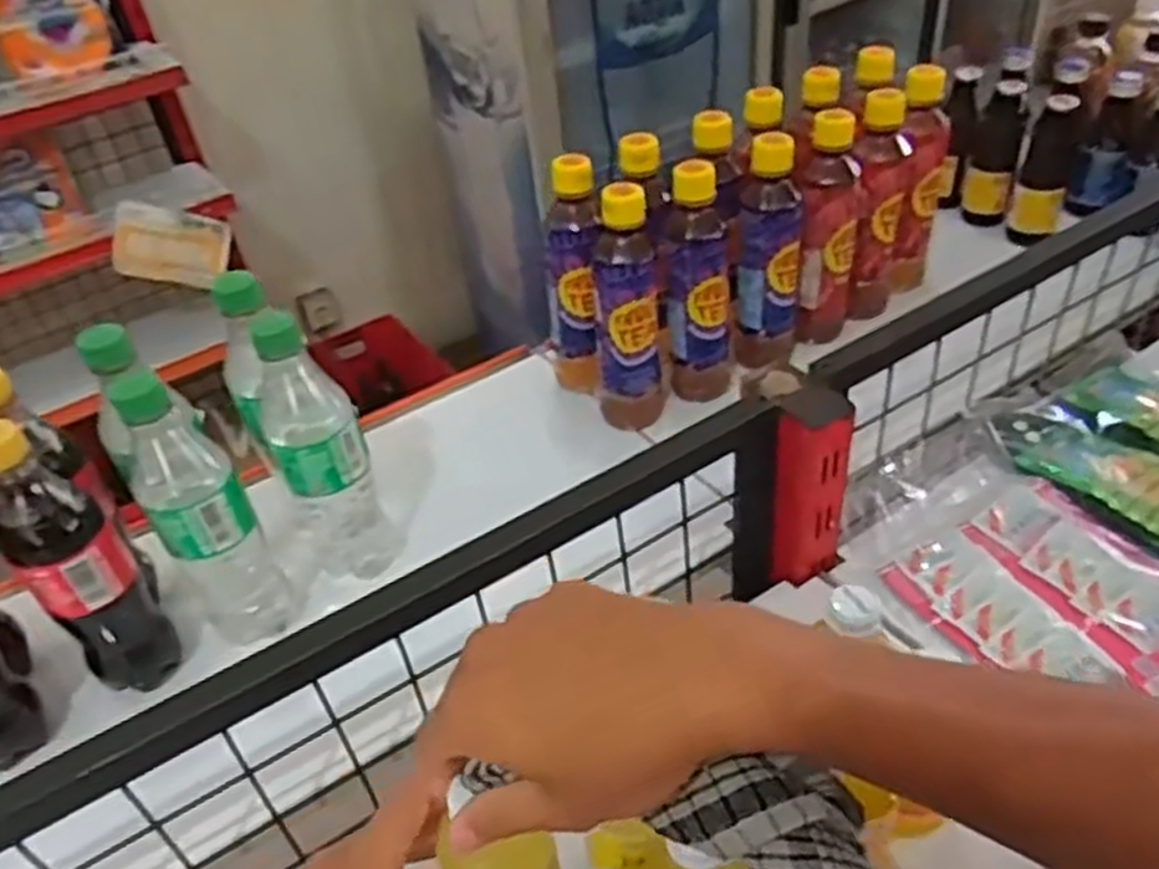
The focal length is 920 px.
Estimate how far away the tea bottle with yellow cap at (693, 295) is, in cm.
77.0
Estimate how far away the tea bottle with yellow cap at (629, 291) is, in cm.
74.7
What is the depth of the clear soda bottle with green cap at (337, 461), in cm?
64.5
